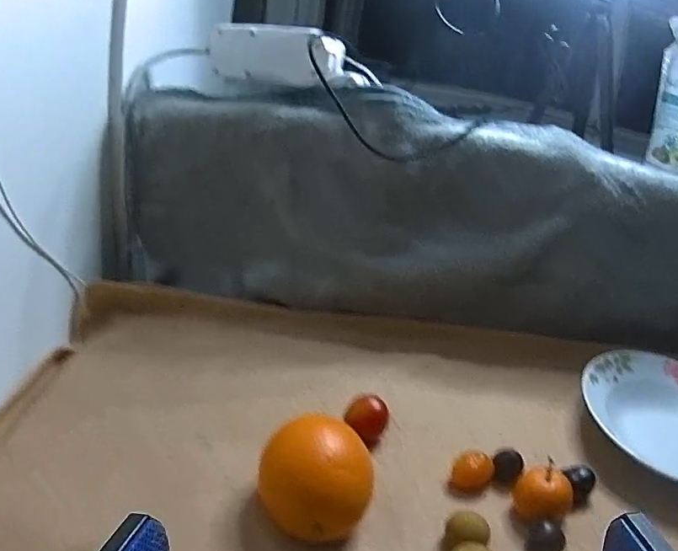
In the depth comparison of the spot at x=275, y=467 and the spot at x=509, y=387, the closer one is the spot at x=275, y=467.
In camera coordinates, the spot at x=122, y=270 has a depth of 45.5 centimeters.
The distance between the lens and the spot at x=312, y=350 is 42.6 centimeters.
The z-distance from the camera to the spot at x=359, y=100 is 40.6 centimeters.
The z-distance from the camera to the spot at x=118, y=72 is 42.0 centimeters.
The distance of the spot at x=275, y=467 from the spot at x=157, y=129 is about 31.9 centimeters.
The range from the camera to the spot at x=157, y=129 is 43.0 centimeters.
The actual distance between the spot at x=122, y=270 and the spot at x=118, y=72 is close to 18.5 centimeters.
